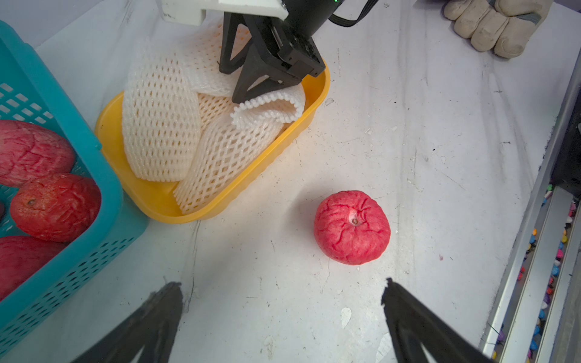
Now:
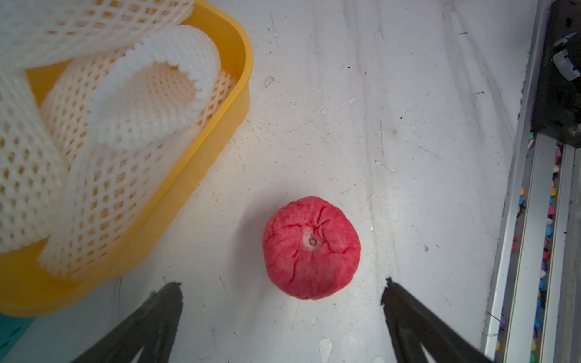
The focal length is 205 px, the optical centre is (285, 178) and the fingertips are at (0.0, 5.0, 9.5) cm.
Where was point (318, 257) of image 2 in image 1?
[359, 230]
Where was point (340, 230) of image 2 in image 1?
[377, 216]
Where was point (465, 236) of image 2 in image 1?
[476, 256]
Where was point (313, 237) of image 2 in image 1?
[356, 218]
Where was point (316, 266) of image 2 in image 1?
[358, 235]
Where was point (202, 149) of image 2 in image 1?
[282, 142]
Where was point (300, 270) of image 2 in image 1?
[346, 236]
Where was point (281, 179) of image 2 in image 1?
[328, 178]
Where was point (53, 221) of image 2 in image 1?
[184, 171]
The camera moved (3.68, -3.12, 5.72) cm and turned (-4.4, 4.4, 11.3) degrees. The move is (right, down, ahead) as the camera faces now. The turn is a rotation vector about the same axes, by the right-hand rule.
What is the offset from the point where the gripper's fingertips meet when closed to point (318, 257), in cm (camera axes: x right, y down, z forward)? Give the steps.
Same point in image 1: (359, 230)
Lens distortion: small
Without the rotation = (359, 230) rotated by (4.4, -4.4, -11.3) degrees = (348, 199)
Disparity in y = 199 − 257 = -58 px
Pixels from centre = 199 − 178 = 21 px
Depth = (focal length × move down − pixels from centre × move ahead) ÷ disparity = (205 × (-3.12) − 21 × 5.72) ÷ (-58) = (-639.6 − 120.12) ÷ (-58) = -759.72 ÷ (-58) = 13.1 cm
Right of the camera ≈ 2.1 cm
Down from the camera ≈ 4.7 cm
Offset = (right, down, depth) − fingertips = (2.1, 4.7, 13.1) − (0.0, 5.0, 9.5) = (2.1, -0.3, 3.6) cm
Is that point where the fingertips would close? no
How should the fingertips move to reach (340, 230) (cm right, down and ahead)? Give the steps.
Same point in image 1: (377, 216)
Lens distortion: small
Without the rotation = (377, 216) rotated by (4.4, -4.4, -11.3) degrees = (362, 183)
Disparity in y = 183 − 230 = -47 px
Pixels from centre = 183 − 178 = 5 px
Depth = (focal length × move down − pixels from centre × move ahead) ÷ disparity = (205 × (-3.12) − 5 × 5.72) ÷ (-47) = (-639.6 − 28.6) ÷ (-47) = -668.2 ÷ (-47) = 14.2 cm
Right of the camera ≈ 3.8 cm
Down from the camera ≈ 3.3 cm
Offset = (right, down, depth) − fingertips = (3.8, 3.3, 14.2) − (0.0, 5.0, 9.5) = (3.8, -1.7, 4.7) cm
Is that point where the fingertips would close? no
